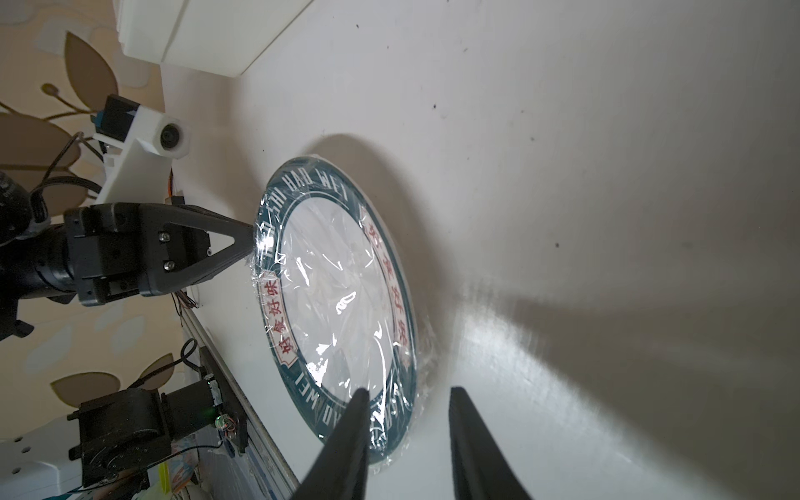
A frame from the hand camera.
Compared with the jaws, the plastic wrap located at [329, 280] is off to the left.
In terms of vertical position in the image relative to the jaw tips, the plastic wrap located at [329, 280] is further up.
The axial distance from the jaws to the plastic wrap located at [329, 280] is 9.0 centimeters.
